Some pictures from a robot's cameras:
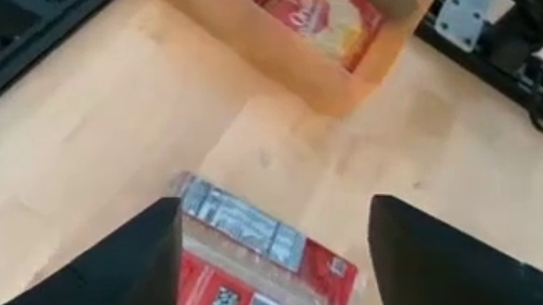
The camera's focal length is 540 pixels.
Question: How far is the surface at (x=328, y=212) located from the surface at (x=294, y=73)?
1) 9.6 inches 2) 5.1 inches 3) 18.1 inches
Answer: 2)

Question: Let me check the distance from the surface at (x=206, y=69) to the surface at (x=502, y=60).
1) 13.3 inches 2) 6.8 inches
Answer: 1)

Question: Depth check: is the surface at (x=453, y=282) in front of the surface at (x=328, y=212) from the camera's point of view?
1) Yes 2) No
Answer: 1)

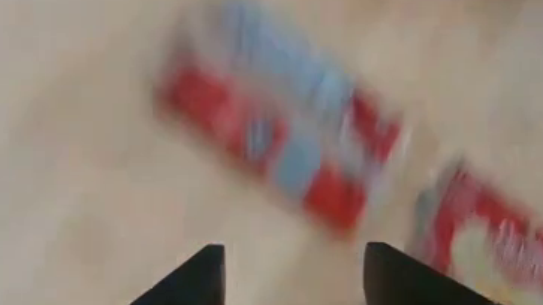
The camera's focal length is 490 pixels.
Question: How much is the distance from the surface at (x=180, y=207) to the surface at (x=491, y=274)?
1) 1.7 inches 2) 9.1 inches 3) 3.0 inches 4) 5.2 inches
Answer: 2)

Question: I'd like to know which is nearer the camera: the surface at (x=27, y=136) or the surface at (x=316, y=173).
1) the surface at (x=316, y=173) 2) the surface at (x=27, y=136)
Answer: 2)

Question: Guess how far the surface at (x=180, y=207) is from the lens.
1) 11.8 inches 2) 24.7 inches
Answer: 1)

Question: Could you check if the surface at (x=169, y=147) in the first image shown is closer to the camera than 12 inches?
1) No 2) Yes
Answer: 1)

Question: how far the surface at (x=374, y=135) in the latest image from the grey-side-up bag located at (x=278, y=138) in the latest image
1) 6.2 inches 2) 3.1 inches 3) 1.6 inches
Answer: 2)

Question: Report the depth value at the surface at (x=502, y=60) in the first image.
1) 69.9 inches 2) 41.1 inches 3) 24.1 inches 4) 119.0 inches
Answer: 3)

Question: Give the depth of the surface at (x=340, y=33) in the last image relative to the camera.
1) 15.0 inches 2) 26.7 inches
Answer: 1)

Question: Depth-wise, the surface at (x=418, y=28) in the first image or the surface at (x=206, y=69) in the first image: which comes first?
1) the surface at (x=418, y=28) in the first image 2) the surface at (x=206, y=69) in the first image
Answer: 2)

